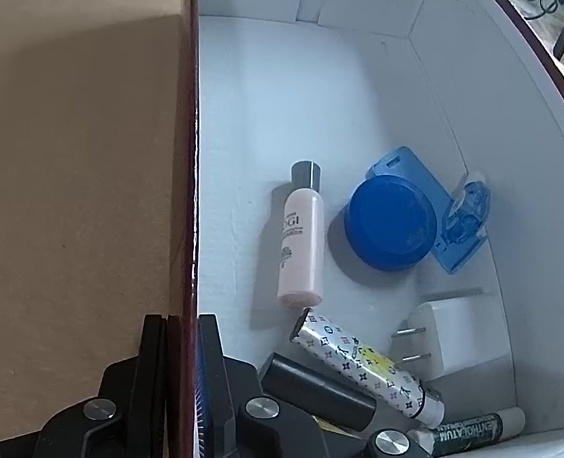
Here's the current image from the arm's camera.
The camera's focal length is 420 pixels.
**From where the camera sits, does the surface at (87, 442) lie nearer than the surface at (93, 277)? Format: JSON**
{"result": true}

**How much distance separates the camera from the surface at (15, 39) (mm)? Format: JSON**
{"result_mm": 234}

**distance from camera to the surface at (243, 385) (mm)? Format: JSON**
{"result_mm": 88}

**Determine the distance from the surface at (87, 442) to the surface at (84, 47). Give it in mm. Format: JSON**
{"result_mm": 261}

